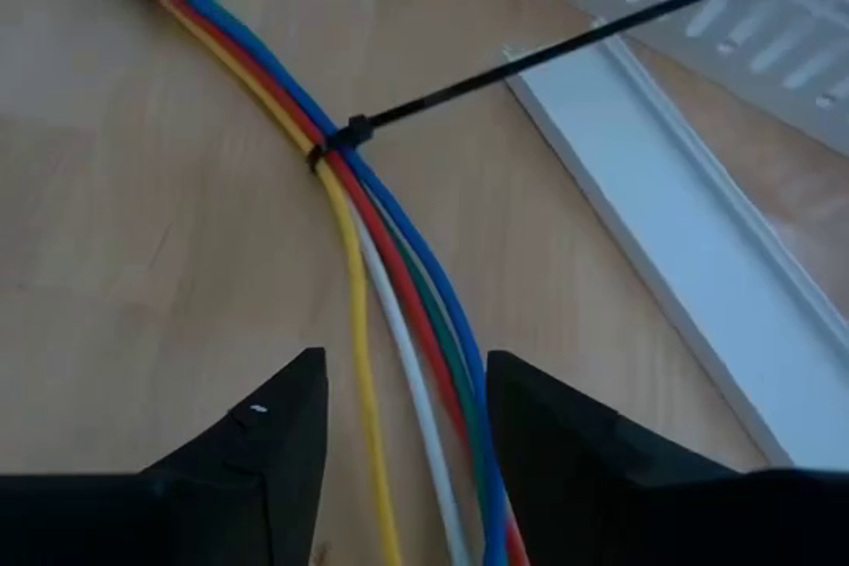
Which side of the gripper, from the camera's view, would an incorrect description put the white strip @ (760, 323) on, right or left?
left
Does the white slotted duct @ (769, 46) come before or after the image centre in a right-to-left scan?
before
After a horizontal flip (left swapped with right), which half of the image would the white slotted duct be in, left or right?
left
